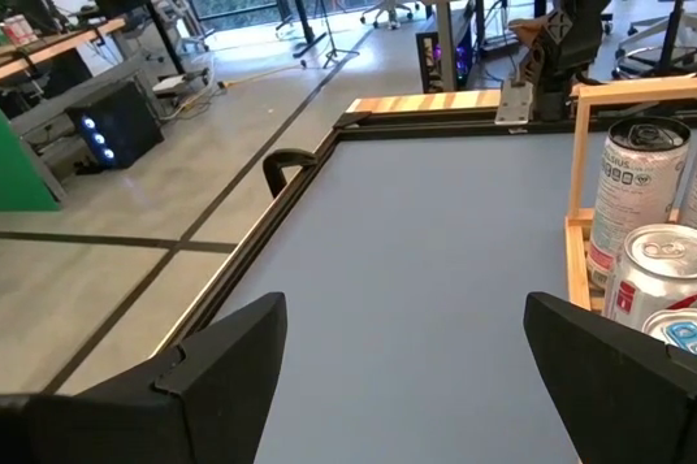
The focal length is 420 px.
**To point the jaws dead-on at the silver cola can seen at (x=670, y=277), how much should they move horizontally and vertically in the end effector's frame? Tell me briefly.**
You'd move 180 mm to the right and 58 mm down.

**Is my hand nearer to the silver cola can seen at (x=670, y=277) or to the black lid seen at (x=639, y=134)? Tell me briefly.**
Looks like the silver cola can.

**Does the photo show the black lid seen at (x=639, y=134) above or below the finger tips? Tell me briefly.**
In the photo, the black lid seen at (x=639, y=134) is above the finger tips.

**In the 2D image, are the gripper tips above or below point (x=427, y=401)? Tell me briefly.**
In the 2D image, the gripper tips are above point (x=427, y=401).

